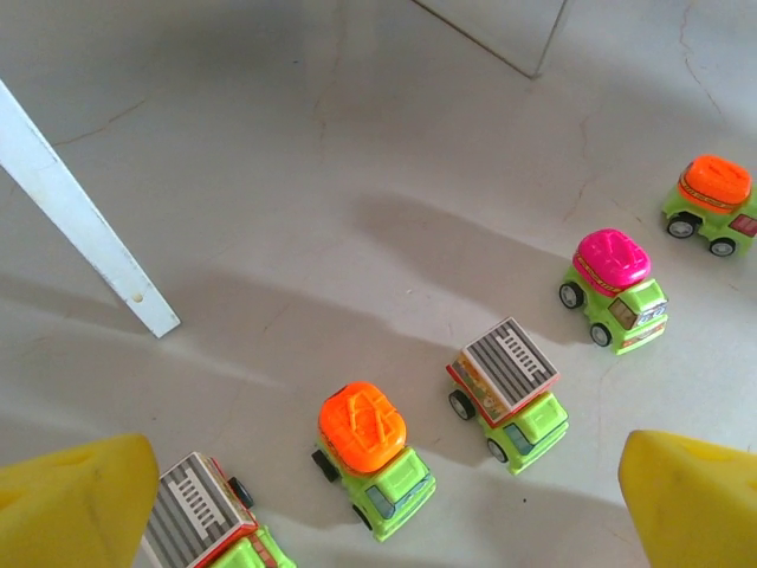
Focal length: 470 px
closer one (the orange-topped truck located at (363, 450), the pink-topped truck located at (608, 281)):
orange-topped truck
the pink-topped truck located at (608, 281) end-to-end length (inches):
2
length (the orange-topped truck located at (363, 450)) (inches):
2
